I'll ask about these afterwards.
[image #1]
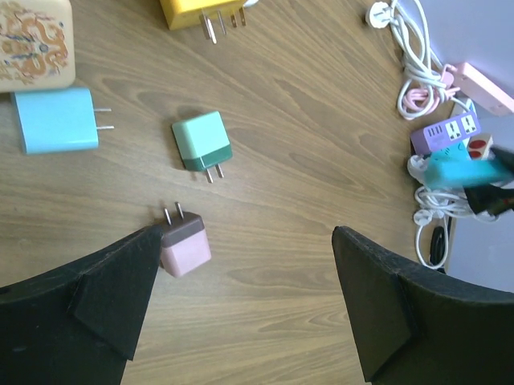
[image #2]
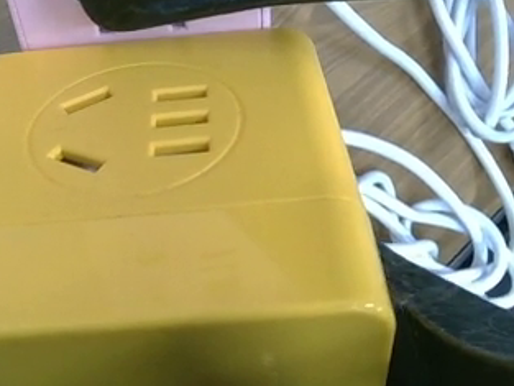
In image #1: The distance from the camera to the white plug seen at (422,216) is 636 mm.
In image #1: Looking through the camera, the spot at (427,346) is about 69 mm away.
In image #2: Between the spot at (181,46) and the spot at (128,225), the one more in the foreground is the spot at (128,225).
